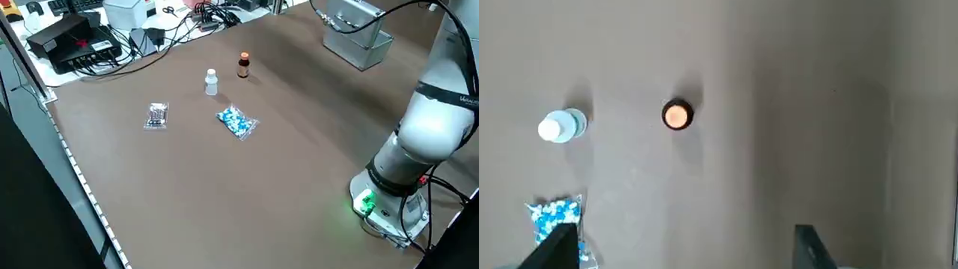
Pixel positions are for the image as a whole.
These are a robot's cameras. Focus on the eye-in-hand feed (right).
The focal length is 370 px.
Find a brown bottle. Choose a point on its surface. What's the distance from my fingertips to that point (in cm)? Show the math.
Where the fingertips would meet: at (688, 230), depth ≈ 15.6 cm
Brown bottle: at (677, 115), depth ≈ 49.6 cm
Forward = object depth − fingertip depth = 49.6 − 15.6 = 34.0 cm
Right of the fingertips ≈ -3.3 cm
Down from the fingertips ≈ -4.4 cm
Distance = √(forward² + right² + down²) = √(34.0² + (-3.3)² + (-4.4)²) = 34.4 cm
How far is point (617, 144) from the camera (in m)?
0.592
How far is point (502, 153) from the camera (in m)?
0.586
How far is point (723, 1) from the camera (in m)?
0.586
